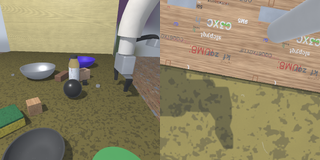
(1) Give me the depth of pixel (200, 57). [cm]
Solution: Roughly 88.2 cm
(2) Okay, pixel (300, 121) versus pixel (217, 3): which one's closer to the camera?
Solution: Pixel (300, 121)
(3) Give me the range from the camera to pixel (204, 158). [cm]
Solution: Roughly 17.3 cm
(4) From where the camera stands, is pixel (303, 72) or pixel (223, 101) closer?
Solution: Pixel (223, 101)
(5) Range to pixel (224, 78), in cm?
Solution: Roughly 17.1 cm
(6) Measure how far pixel (224, 78) and pixel (303, 72) are from each other. [cm]
Solution: Roughly 82.4 cm
(7) Pixel (217, 3) is how far from pixel (300, 121), in cm?
Solution: Roughly 78.4 cm
